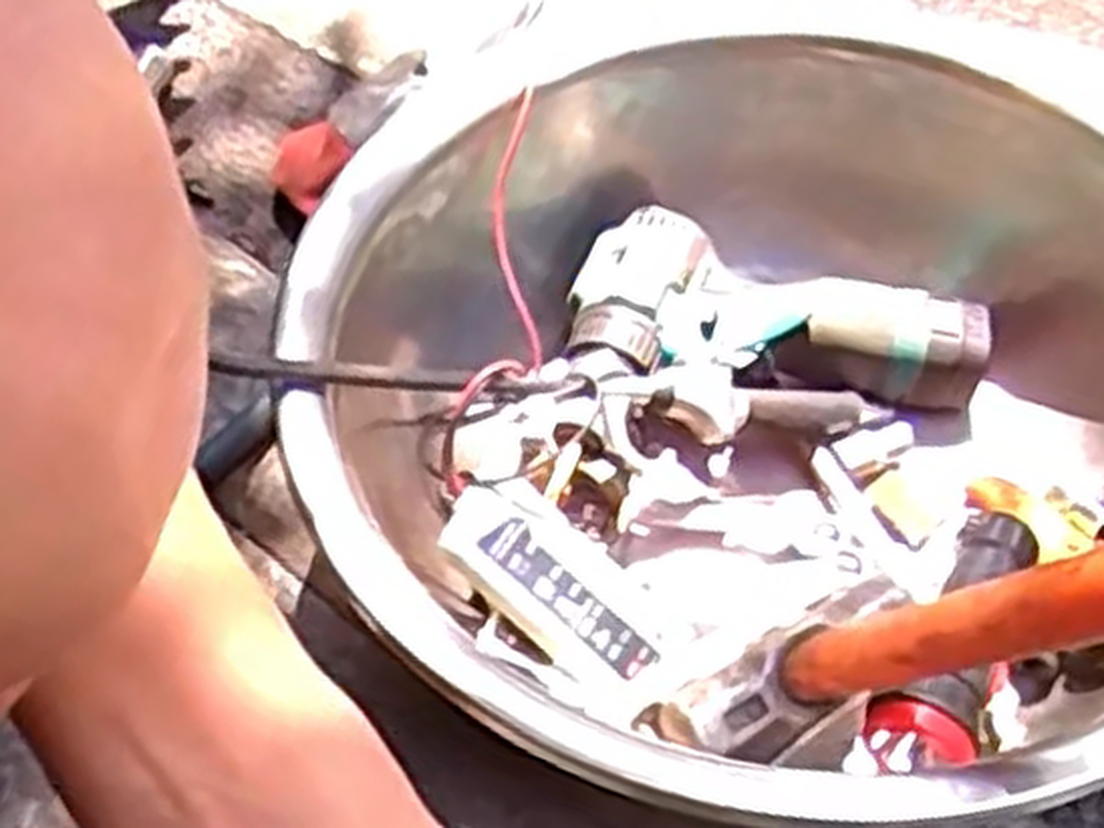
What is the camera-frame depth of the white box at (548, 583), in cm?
58.9
